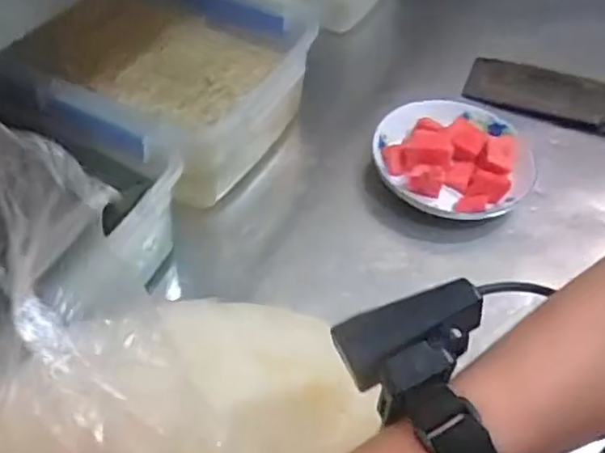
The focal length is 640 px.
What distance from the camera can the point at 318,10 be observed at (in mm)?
1034

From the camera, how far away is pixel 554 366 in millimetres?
287

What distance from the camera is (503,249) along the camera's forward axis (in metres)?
0.706

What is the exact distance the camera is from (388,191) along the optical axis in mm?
734

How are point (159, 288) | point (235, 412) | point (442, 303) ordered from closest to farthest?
point (442, 303), point (235, 412), point (159, 288)

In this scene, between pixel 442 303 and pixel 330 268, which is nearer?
pixel 442 303

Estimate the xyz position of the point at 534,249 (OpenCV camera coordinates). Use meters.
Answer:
(0.254, 0.025, 0.704)

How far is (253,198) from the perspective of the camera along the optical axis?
2.391ft

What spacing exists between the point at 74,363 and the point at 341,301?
16.43 inches

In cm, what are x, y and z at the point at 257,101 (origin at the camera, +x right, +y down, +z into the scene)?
(-4.8, -13.2, 68.2)

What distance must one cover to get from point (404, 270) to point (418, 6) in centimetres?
62.9

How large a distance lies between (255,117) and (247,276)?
172mm

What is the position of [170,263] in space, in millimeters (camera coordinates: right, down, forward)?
(-141, 39, 686)

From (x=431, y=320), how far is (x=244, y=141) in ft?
1.435

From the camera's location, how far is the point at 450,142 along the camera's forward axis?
762 mm

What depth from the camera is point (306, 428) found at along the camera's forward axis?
1.367ft

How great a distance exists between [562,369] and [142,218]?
0.386 meters

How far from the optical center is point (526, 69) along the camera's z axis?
3.098 feet

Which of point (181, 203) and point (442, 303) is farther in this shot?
point (181, 203)

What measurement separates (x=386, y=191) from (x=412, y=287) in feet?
0.374

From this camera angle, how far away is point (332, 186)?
2.463ft

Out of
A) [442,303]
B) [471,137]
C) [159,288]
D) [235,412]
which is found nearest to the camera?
[442,303]
